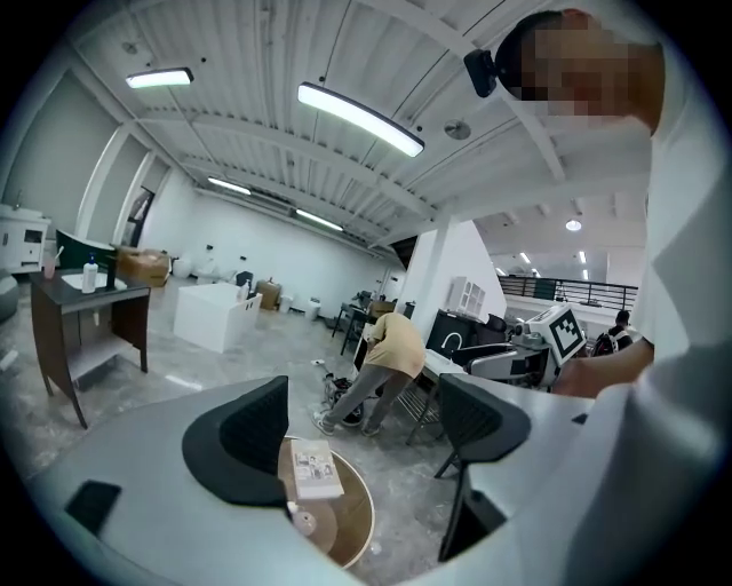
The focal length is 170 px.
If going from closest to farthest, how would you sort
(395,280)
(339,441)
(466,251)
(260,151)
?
(339,441) → (260,151) → (466,251) → (395,280)

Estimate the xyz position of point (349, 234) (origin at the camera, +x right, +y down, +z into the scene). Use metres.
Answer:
(-0.530, -1.770, 5.019)

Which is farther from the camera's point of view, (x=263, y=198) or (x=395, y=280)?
(x=395, y=280)

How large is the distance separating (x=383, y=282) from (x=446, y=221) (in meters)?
3.64

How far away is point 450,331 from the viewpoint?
6.740 ft

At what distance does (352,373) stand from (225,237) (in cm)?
505.0

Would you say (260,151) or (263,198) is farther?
(263,198)

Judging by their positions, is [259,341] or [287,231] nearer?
[259,341]

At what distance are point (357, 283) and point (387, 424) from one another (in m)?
4.37

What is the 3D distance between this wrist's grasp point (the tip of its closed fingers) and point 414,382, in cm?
237.0

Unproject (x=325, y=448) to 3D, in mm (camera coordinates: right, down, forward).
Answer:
(-188, 704, 612)

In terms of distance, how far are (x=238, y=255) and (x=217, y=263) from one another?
2.247 feet

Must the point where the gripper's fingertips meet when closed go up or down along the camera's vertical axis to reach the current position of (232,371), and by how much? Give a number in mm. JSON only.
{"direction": "down", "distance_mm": 767}

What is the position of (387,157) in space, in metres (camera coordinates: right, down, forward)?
(0.258, -1.735, 1.867)

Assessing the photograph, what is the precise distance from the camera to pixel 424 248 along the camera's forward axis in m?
3.19

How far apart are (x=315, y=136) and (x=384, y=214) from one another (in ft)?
6.74

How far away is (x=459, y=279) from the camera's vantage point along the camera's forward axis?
3.45 m

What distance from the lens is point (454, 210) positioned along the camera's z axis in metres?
2.19

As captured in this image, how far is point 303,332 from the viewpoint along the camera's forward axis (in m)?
3.52

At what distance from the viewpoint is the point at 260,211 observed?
4173 millimetres

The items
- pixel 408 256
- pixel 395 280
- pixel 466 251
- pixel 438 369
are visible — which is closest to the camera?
pixel 438 369

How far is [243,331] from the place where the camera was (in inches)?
90.01

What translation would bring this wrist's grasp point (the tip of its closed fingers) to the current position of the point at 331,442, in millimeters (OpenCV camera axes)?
(-293, 1137, 990)

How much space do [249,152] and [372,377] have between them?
3.94 metres

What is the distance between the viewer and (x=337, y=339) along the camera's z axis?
3895mm

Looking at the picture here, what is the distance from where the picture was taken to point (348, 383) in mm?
1998

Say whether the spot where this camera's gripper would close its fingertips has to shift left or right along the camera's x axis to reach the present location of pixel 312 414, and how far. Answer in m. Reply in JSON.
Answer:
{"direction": "left", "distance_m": 0.496}
